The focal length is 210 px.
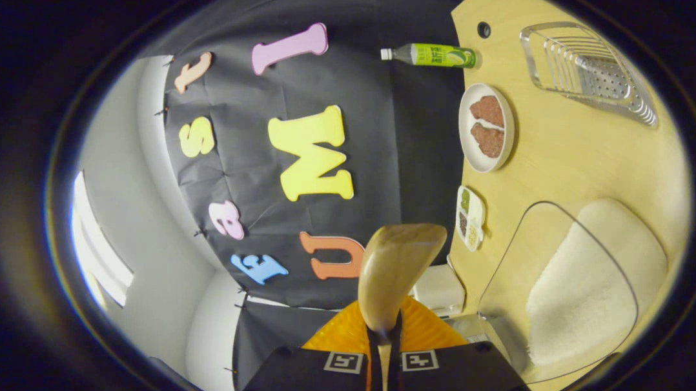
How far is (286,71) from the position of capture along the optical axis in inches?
21.88

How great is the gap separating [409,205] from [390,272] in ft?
2.077

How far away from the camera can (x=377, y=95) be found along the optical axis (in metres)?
0.552

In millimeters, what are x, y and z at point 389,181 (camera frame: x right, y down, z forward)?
(134, -52, 669)

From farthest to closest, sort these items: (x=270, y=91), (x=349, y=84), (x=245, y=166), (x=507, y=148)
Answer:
(x=245, y=166) > (x=270, y=91) > (x=349, y=84) > (x=507, y=148)

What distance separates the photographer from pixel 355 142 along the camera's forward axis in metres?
0.642

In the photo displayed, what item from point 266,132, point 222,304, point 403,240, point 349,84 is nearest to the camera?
point 403,240

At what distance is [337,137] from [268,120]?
27.0 cm

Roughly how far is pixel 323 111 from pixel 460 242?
66.6cm

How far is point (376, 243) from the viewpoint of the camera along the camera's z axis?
0.083 meters

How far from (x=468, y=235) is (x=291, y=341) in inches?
42.57

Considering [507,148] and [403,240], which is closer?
[403,240]

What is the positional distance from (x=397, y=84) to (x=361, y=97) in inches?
4.62

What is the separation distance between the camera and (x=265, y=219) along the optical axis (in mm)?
873

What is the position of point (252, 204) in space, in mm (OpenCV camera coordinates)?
(-426, 40, 859)

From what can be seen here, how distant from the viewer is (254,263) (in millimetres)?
1013

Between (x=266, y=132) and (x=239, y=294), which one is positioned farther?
(x=239, y=294)

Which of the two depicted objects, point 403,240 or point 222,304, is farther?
point 222,304

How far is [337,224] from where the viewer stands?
2.602 ft

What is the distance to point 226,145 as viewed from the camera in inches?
29.60

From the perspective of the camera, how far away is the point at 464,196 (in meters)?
0.516

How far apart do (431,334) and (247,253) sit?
112.6 centimetres

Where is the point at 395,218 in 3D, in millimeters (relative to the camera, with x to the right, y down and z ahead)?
(166, 91, 718)
